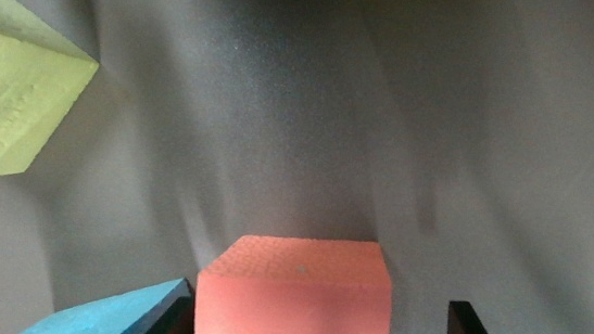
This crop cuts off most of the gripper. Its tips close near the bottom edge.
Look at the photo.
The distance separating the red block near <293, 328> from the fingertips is 4 cm.
